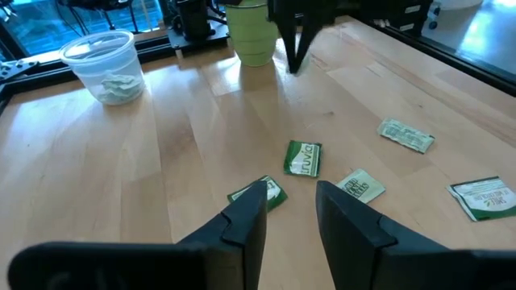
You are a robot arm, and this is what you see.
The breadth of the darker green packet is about 4 cm.
